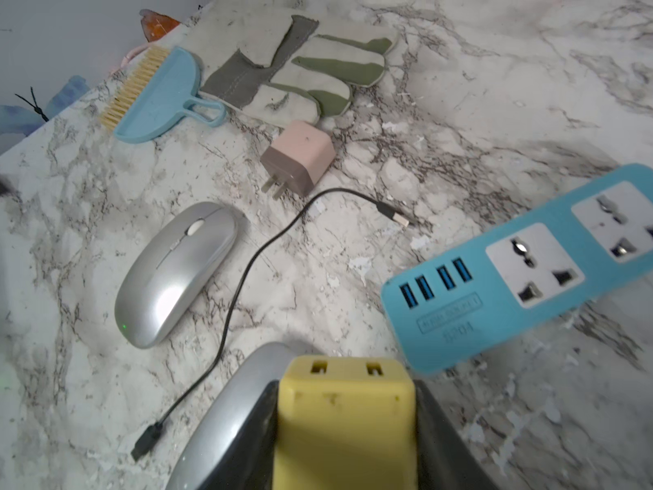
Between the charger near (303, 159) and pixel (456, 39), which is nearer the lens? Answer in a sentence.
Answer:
Comparing how far pixel (456, 39) and the charger near (303, 159) are from the camera, the nearer is the charger near (303, 159).
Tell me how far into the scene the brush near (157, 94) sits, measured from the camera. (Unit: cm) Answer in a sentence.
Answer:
Seen from the camera, the brush near (157, 94) lies at a depth of 31.0 cm.
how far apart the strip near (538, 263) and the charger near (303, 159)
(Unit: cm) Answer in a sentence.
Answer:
A straight line from the strip near (538, 263) to the charger near (303, 159) would be 15.7 cm long.
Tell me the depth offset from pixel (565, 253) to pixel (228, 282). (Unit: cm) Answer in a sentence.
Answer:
The additional distance from the camera to pixel (228, 282), beyond pixel (565, 253), is 7.9 cm.
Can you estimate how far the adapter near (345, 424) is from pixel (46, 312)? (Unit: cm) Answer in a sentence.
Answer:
Taking depth into account, pixel (46, 312) and the adapter near (345, 424) are 30.0 cm apart.
